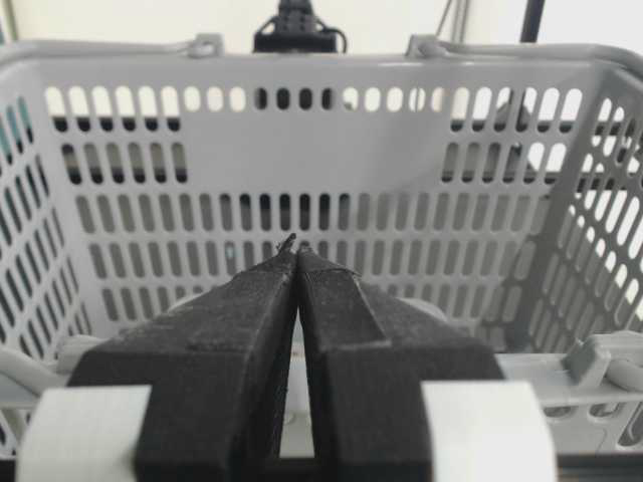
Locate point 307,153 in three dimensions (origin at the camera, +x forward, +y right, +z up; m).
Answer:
(0.467, -0.001, 0.061)

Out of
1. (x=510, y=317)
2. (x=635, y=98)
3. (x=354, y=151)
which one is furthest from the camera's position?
(x=510, y=317)

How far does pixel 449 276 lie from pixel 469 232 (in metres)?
0.04

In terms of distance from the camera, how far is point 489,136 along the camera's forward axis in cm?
46.7

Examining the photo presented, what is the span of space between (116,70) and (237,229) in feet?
0.50

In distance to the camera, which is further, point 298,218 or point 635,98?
point 298,218

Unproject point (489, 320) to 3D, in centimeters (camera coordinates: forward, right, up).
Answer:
(55.9, 15.8, -7.3)

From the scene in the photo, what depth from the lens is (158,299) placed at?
540mm

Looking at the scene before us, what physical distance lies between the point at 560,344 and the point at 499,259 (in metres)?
0.08

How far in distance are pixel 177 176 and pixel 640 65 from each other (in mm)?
332

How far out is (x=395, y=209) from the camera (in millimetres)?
498

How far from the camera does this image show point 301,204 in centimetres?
50.9

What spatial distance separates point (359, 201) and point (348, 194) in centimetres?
1.6

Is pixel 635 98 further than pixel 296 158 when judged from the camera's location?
No

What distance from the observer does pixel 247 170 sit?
0.47 meters

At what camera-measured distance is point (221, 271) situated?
528 mm

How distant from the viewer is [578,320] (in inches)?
18.40

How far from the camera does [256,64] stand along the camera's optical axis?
411 mm

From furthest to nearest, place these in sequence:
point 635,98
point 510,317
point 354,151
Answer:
point 510,317 → point 354,151 → point 635,98

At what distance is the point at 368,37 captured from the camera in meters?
1.13

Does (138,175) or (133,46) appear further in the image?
(138,175)

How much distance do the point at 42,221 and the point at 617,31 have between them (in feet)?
3.42

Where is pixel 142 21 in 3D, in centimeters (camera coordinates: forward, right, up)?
(110.9, -29.1, 37.5)
